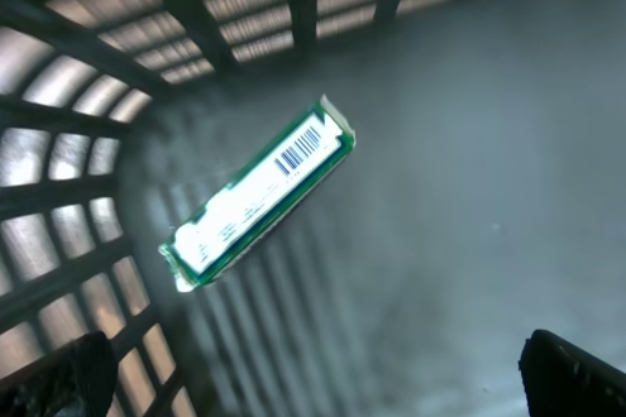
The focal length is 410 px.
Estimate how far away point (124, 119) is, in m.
0.177
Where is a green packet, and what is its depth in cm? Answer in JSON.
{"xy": [267, 187], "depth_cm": 17.5}
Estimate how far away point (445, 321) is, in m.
0.222
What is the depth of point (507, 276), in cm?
22.0
